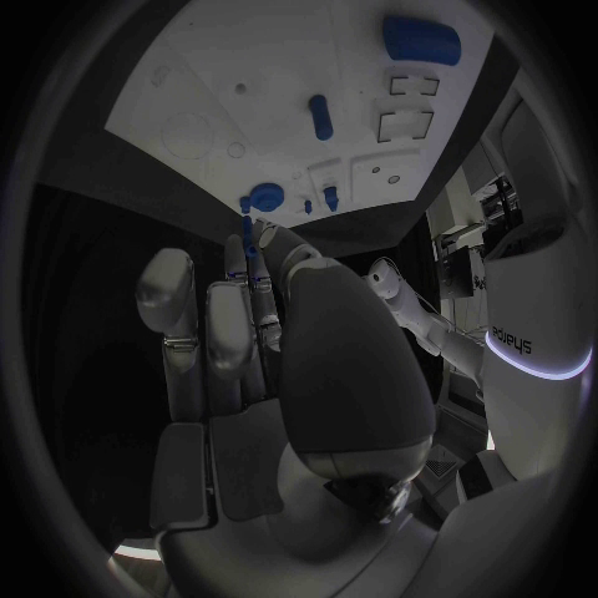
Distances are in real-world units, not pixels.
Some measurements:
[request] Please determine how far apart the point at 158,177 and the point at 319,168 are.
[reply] 0.239 metres
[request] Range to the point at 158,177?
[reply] 0.170 metres
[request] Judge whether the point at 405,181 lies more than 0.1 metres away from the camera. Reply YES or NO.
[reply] YES
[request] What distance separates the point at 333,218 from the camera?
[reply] 0.390 metres
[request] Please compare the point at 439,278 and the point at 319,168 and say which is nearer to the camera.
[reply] the point at 319,168
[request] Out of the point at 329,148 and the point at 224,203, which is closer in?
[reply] the point at 329,148
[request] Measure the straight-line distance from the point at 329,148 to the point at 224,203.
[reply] 0.192 metres
